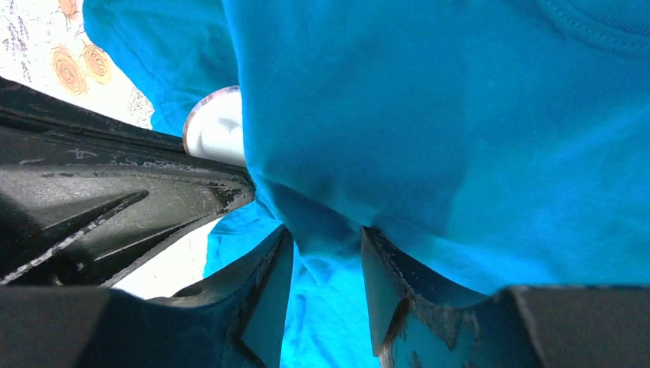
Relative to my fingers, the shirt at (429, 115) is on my right.
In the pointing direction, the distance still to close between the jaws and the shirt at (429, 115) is 0.022m.
